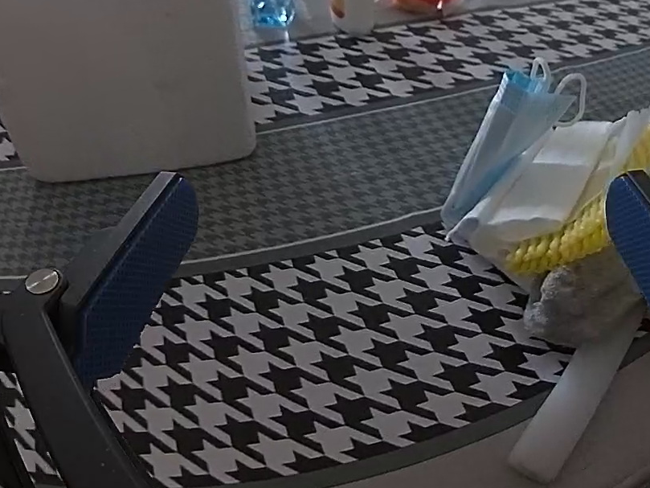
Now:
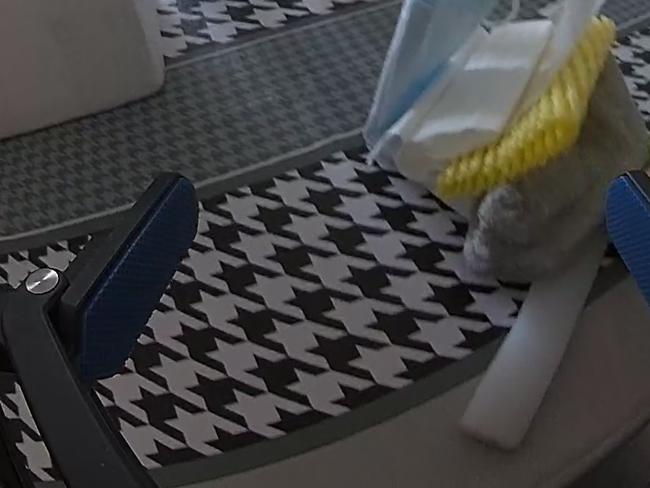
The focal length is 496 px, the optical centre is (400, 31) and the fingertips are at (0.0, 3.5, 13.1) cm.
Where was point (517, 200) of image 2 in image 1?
[573, 279]
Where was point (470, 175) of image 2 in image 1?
[536, 257]
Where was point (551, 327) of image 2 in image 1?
[590, 384]
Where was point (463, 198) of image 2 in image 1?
[527, 275]
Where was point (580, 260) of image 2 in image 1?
[619, 331]
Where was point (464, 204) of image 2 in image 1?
[528, 280]
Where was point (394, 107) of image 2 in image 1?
[472, 193]
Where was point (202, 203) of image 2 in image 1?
[291, 261]
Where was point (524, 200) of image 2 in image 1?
[578, 279]
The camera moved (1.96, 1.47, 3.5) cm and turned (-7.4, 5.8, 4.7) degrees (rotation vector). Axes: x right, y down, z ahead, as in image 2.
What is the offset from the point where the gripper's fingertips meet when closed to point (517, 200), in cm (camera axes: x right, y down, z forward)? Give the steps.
Match in image 1: (573, 279)
Lens distortion: too large to triangulate
Depth: about 15.9 cm
Right of the camera: about 4.0 cm
Down from the camera: about 5.8 cm
From the fingertips = (right, down, depth) - fingertips = (4.0, 5.8, 15.9) - (0.0, 3.5, 13.1) = (4.0, 2.3, 2.8) cm
Between the fingers? no
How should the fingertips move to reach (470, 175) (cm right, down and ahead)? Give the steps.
Match in image 1: (536, 257)
Lens distortion: too large to triangulate
Depth: about 17.2 cm
Right of the camera: about 2.5 cm
Down from the camera: about 5.2 cm
From the fingertips = (right, down, depth) - fingertips = (2.5, 5.2, 17.2) - (0.0, 3.5, 13.1) = (2.5, 1.7, 4.1) cm
Between the fingers? no
